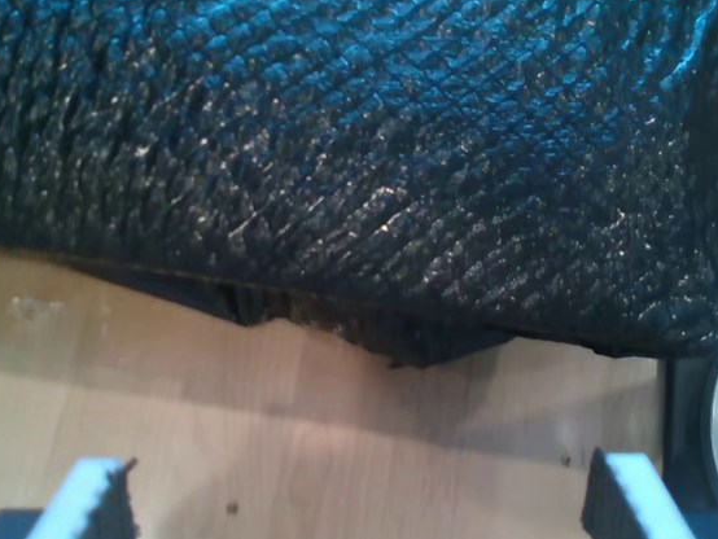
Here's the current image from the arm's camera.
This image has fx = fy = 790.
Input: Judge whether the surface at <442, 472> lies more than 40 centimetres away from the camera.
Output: No
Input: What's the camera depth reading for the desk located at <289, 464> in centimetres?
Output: 30.1 centimetres
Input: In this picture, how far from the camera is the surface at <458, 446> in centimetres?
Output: 31.0 centimetres
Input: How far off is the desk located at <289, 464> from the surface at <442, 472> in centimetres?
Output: 5.9 centimetres
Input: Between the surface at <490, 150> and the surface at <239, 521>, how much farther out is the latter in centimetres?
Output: 5.4 centimetres
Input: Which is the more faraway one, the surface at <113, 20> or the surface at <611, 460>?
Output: The surface at <113, 20>
